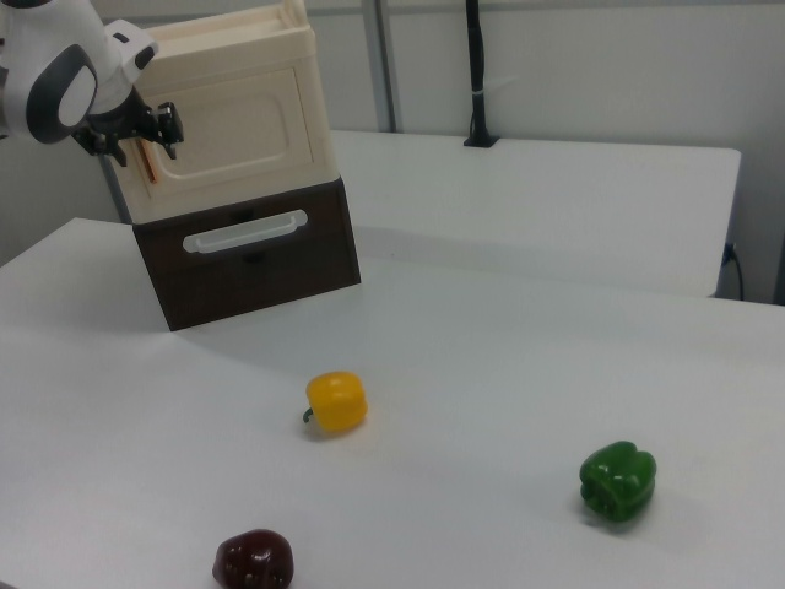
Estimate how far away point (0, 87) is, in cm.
78.2
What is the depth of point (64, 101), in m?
0.805
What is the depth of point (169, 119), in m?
1.020
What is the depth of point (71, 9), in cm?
80.0
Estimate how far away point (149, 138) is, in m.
1.044
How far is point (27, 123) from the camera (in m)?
0.795
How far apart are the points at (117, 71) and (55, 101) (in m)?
0.129
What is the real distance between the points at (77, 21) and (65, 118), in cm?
10.6
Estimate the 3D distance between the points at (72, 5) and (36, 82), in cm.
9.5
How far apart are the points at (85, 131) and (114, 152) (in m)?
0.059
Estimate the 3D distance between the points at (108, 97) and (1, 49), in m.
0.136
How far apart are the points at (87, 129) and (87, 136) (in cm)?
1.0
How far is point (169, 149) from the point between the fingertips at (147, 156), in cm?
4.9
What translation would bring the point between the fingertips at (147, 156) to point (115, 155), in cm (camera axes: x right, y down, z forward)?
-3.4, 0.5, -3.7
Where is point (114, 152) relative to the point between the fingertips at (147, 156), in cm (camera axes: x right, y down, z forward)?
-3.6, 0.1, -3.7
